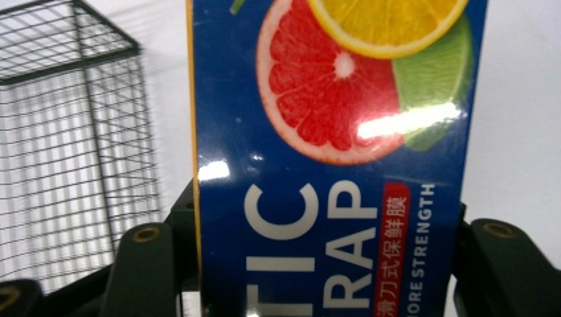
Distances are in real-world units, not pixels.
Find the distance between pixel (126, 124) and pixel (409, 235).
About 10.5 in
Please tell me whether pixel (409, 235) or pixel (483, 205) is farther from the camera.
Pixel (483, 205)
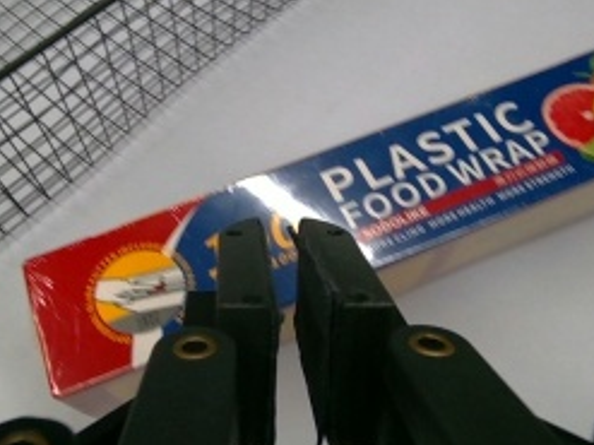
Find the distance between pixel (388, 328) and pixel (316, 61).
About 9.6 in
Please tell me whether pixel (590, 263) or pixel (496, 131) is farther from the camera.
Pixel (590, 263)
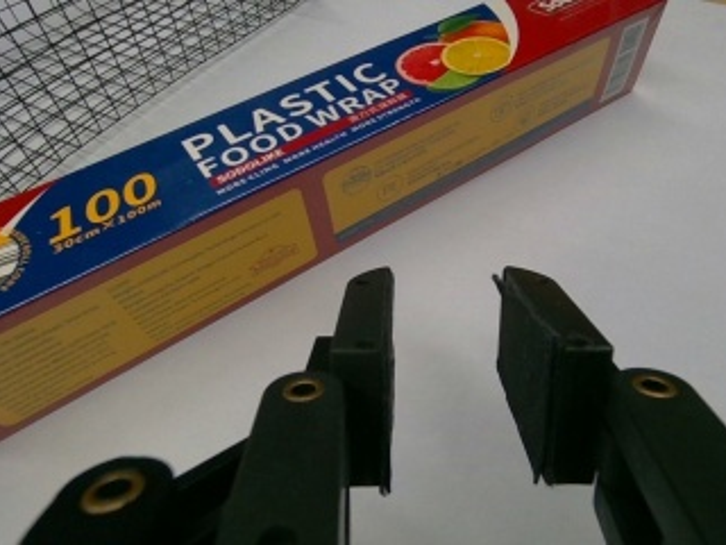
Find the distance between pixel (509, 69) and pixel (289, 200).
About 4.3 in
Please tell me whether pixel (495, 289) or pixel (575, 151) is farther from the camera.
Pixel (575, 151)
